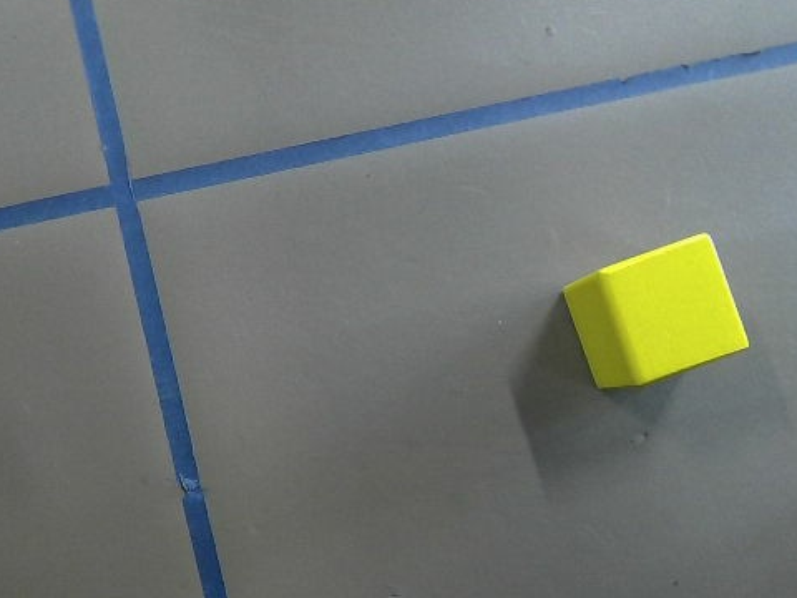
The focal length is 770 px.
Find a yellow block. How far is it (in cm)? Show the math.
Location: (655, 313)
Edges: (582, 340), (727, 289)
Apparent size = √((727 − 582)² + (340 − 289)²) = 154 px
Actual size ≈ 6.1 cm
Distance = focal length × actual size ÷ apparent size = 770 × 6.1 ÷ 154 = 30.5 cm
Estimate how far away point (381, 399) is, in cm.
34.7
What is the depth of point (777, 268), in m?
0.359
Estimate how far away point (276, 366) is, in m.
0.345
